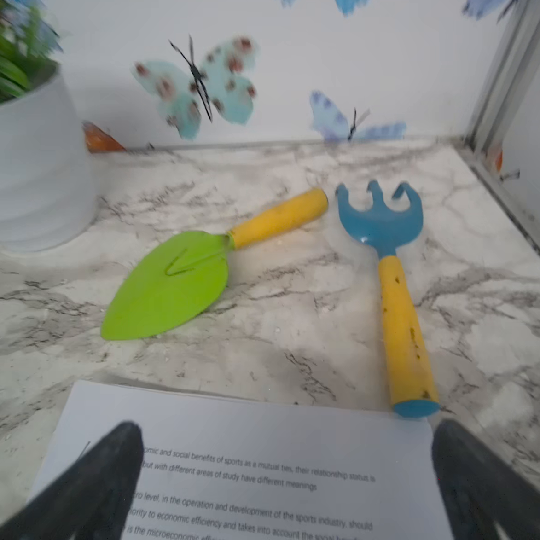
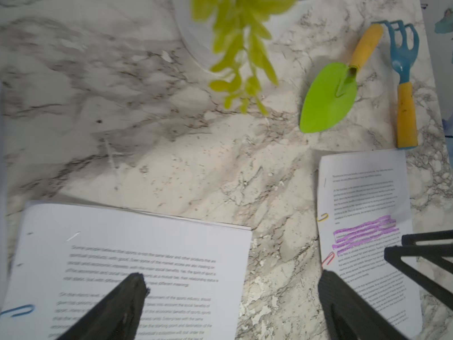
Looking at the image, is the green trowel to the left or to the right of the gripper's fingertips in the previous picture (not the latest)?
left

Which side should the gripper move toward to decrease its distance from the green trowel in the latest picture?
right

